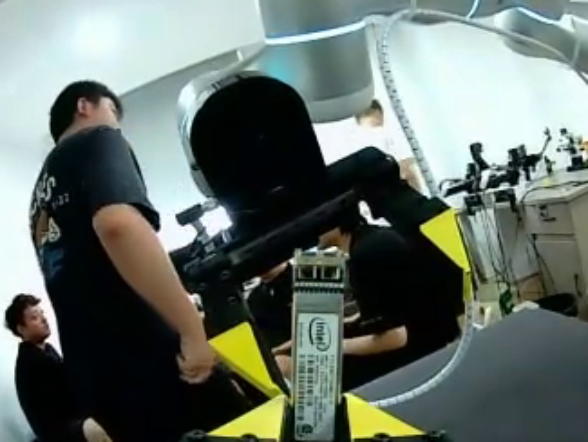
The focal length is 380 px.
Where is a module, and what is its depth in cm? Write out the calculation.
Pixel: (317, 352)
Opposite edges: (289, 346), (340, 349)
Size in the image = √((340 - 289)² + (349 - 346)²) = 51 px
True size ≈ 1.4 cm
Depth = focal length × true size / size in the image = 380 × 1.4 / 51 = 10.4 cm
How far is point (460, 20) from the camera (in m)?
0.343
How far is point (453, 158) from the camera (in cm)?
270.4
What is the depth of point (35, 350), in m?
1.471
